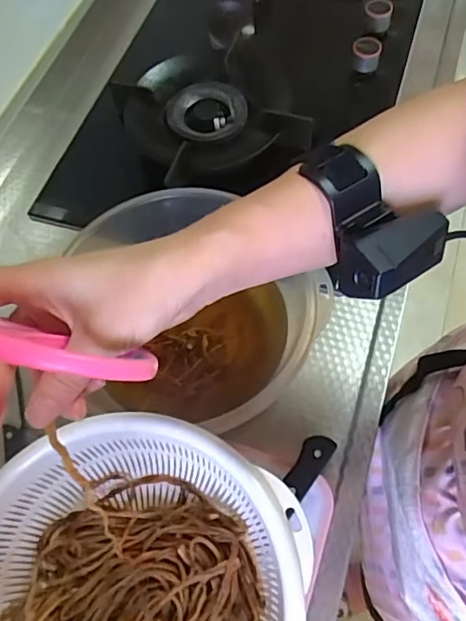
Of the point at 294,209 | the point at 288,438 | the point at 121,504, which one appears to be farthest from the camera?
the point at 288,438

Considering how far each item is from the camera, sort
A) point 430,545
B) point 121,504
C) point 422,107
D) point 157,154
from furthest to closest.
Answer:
point 157,154
point 121,504
point 430,545
point 422,107

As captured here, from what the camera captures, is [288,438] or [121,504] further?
[288,438]

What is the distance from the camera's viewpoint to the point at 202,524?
0.47 m

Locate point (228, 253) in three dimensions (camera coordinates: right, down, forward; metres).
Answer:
(-0.002, -0.029, 0.267)

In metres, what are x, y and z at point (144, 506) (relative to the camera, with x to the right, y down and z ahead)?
(-0.082, 0.182, 0.497)

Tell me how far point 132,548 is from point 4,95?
0.63m

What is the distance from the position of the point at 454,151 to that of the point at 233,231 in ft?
0.48

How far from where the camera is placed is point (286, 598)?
1.292ft

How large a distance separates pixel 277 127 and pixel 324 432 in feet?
1.29

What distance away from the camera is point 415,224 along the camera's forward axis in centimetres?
29.3

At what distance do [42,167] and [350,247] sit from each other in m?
0.65

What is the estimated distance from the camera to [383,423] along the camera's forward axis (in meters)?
0.55

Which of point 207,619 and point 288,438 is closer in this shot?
point 207,619

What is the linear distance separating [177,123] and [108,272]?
0.52 metres

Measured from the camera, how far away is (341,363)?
60.2 centimetres

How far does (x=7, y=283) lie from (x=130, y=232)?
34.8 centimetres

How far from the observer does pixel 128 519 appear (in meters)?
0.48

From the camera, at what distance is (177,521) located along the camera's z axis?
47.5 centimetres

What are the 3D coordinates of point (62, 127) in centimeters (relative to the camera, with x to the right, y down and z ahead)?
(-26.5, -28.6, 81.7)

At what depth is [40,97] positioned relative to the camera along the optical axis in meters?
0.78

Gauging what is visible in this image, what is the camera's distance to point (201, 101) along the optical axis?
72.7 centimetres
